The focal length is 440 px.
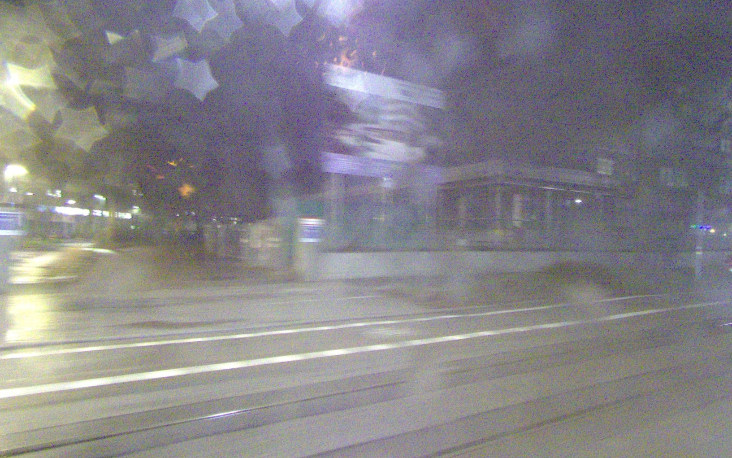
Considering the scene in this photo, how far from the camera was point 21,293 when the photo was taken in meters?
9.48

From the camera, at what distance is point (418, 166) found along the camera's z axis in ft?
54.3

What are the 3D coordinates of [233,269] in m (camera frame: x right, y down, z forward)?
(-4.65, 1.37, 15.49)

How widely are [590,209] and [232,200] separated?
3196 centimetres

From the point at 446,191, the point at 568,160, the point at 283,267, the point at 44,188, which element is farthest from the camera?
the point at 44,188

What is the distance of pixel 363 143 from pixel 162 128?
28.9 metres

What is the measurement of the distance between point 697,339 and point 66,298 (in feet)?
38.0

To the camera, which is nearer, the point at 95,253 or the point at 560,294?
the point at 560,294

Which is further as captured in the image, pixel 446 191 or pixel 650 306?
pixel 446 191

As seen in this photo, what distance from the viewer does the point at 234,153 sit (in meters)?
40.2

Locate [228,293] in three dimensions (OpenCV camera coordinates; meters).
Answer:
(-3.29, 1.48, 10.55)

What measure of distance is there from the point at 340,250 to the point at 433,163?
528 centimetres

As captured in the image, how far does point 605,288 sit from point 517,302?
455 centimetres

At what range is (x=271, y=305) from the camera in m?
9.40

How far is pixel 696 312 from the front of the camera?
8.89m

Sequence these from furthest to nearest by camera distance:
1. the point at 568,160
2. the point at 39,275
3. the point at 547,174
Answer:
the point at 568,160, the point at 547,174, the point at 39,275

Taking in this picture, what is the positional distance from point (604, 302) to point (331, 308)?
648 cm

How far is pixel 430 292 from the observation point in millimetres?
11143

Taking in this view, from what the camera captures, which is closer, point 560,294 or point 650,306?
point 650,306

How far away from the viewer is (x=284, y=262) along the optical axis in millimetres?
15386

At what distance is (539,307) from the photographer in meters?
9.65

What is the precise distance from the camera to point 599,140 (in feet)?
50.1

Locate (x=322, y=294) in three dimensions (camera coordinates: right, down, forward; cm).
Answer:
(-106, 153, 1081)
